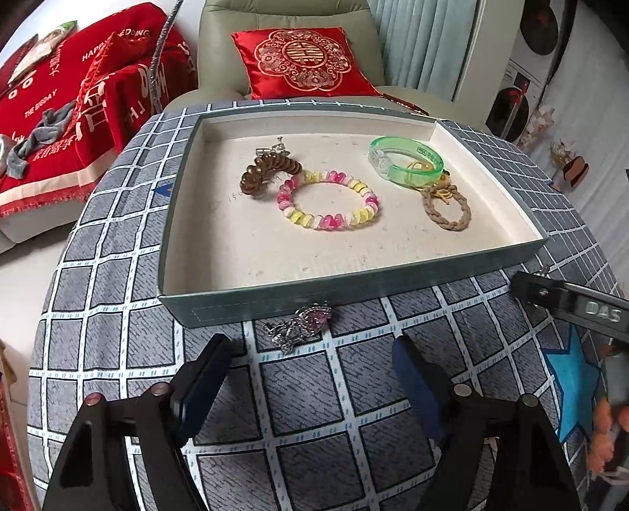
The spot at (205,65) sits 69.4cm from the camera.
The spot at (387,433) sits 9.7cm from the camera.
The spot at (144,316) sits 12.1cm from the camera.
